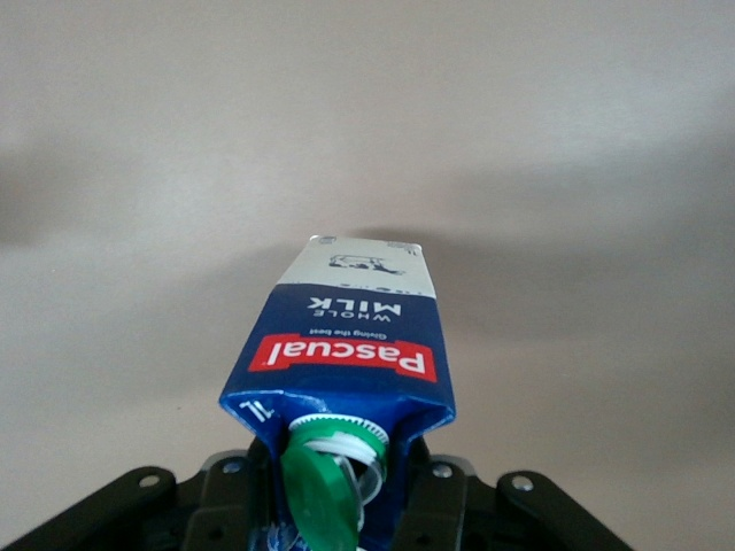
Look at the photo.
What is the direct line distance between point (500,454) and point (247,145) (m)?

0.355 m

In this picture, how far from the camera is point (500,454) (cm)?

41.5 cm

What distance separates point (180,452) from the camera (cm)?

41.5 cm

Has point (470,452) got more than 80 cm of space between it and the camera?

nope

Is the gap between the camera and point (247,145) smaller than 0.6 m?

yep

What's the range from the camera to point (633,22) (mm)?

339 mm

